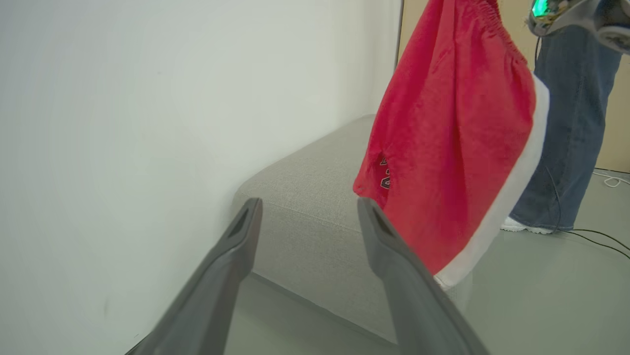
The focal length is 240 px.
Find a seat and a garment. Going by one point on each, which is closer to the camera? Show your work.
Seat: pixel (315, 172), depth: about 58.9 cm
Garment: pixel (452, 147), depth: about 25.1 cm
Compare the depths: 25.1 < 58.9
Closer to the camera: garment
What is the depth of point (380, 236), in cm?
8.5
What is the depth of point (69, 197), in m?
0.35
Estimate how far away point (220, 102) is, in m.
0.55
